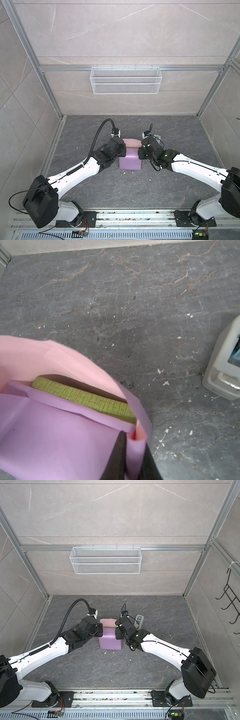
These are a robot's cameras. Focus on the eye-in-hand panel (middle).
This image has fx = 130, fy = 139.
teleop check: sideways distance from claw to the tape dispenser @ (219, 366) (millimeters)? Answer in a sentence.
I'd say 138 millimeters to the right.
